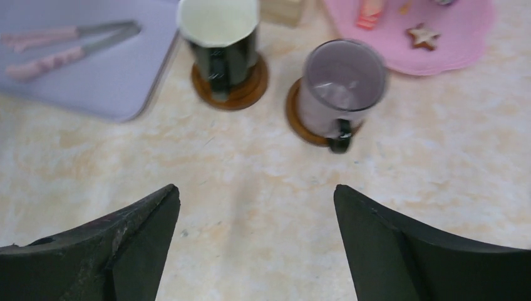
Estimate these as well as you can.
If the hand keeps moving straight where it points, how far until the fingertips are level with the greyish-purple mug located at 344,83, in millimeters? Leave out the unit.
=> 204
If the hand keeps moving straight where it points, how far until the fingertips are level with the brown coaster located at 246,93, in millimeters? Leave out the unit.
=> 217
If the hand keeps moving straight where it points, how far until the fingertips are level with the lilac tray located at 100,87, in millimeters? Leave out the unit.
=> 234
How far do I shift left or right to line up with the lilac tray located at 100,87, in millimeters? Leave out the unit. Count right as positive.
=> -229
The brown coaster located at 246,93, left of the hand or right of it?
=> left
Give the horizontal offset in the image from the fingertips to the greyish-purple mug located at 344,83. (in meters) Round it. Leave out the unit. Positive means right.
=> 0.10
